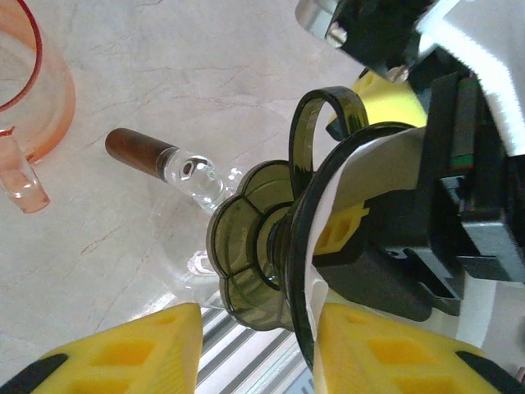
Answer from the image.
**Sweeping across the picture rightward, which of the olive-green translucent dripper at pixel <246, 254> or the brown handle at pixel <139, 152> gets touched first?
1) the olive-green translucent dripper
2) the brown handle**
2) the brown handle

**If you numbered the pink translucent cup at pixel <33, 98> and the olive-green translucent dripper at pixel <246, 254> from left to right, which would get number 1: the pink translucent cup at pixel <33, 98> or the olive-green translucent dripper at pixel <246, 254>?
1) the olive-green translucent dripper
2) the pink translucent cup**
2) the pink translucent cup

**Trimming a strip off just one side edge, which side, right or left, would you crop to cut out the pink translucent cup at pixel <33, 98> but keep the brown handle at pixel <139, 152>?
1) right
2) left**
2) left

